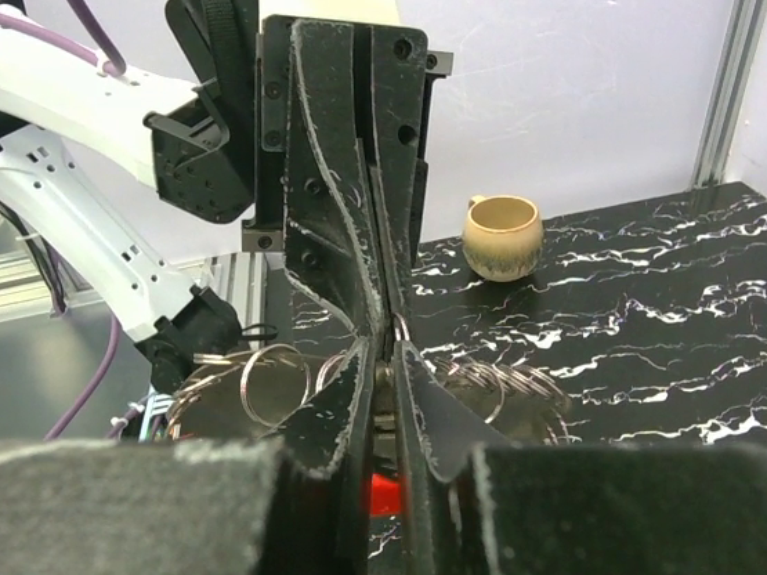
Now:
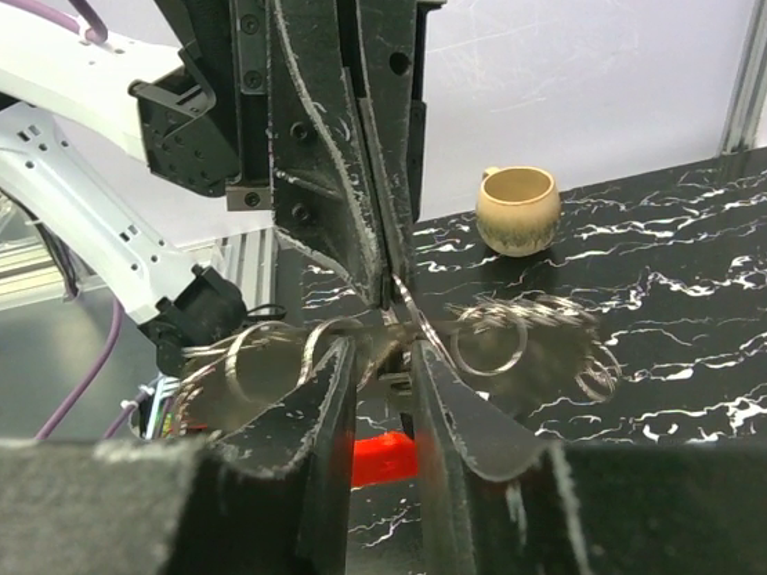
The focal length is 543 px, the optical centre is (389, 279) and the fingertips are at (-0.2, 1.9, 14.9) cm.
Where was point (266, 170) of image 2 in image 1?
[279, 217]
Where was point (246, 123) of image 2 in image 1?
[264, 175]
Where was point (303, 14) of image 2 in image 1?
[323, 89]
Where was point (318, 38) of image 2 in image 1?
[336, 110]
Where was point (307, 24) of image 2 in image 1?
[326, 97]
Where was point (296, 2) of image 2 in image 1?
[317, 77]
